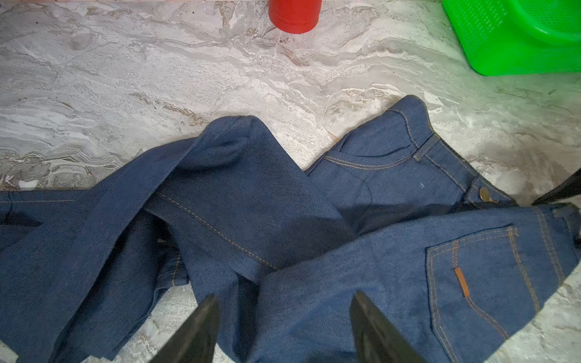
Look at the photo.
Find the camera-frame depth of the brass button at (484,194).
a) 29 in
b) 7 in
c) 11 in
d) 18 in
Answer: c
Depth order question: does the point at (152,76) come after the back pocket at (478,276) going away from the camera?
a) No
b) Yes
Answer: b
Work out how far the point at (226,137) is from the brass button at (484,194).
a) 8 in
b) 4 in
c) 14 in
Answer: c
